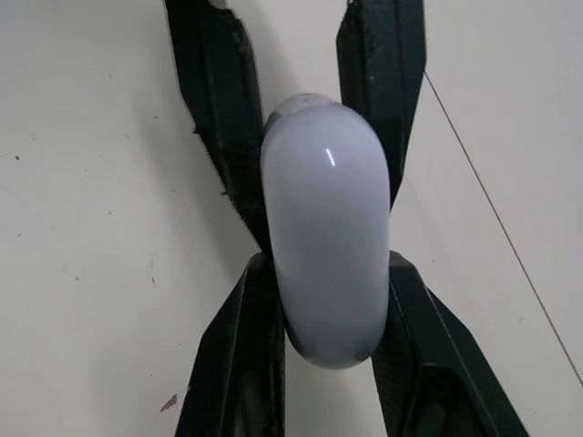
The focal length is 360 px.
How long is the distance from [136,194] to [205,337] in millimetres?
113

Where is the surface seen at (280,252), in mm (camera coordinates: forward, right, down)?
(64, -2, 6)

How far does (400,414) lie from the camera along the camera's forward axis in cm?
6.4

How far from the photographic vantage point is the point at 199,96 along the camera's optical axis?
7.0 centimetres

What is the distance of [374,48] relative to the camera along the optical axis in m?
0.069

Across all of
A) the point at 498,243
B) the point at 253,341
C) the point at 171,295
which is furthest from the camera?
the point at 498,243

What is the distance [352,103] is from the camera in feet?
0.241

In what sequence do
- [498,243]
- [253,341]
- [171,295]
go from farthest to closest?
[498,243] → [171,295] → [253,341]

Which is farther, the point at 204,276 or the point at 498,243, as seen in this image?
the point at 498,243

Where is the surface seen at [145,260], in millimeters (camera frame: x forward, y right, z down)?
(148, -61, 17)

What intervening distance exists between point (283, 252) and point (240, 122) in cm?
2.8

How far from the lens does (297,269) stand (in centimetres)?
6.2

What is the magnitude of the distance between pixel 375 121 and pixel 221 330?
0.163 ft

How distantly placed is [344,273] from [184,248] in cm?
11.0

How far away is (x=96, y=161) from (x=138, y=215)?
1.20 inches

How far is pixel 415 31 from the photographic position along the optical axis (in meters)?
0.070

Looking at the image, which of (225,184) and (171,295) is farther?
(171,295)

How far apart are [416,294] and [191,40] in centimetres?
6.6

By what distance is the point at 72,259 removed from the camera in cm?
13.9

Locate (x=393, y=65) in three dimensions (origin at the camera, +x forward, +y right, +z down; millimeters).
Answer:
(70, 20, -31)

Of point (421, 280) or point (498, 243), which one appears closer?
point (421, 280)

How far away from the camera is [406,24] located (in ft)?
0.228

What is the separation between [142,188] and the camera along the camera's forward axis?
159 millimetres
